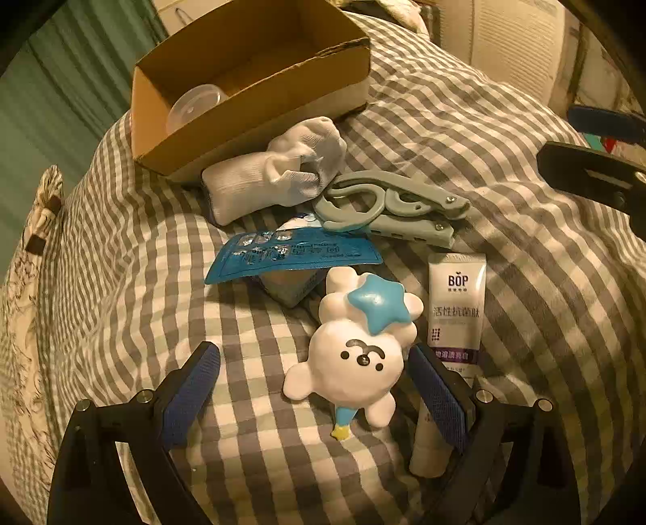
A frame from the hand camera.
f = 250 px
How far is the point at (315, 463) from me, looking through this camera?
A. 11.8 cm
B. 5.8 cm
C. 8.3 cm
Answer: C.
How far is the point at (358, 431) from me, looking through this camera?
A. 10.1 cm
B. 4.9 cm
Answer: A.
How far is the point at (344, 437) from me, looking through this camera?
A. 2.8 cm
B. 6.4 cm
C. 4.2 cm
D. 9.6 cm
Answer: D.
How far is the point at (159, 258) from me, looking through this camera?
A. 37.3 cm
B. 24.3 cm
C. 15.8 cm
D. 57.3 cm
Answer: C.
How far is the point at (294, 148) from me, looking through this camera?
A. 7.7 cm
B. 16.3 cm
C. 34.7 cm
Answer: B.
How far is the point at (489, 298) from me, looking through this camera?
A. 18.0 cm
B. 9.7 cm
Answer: B.
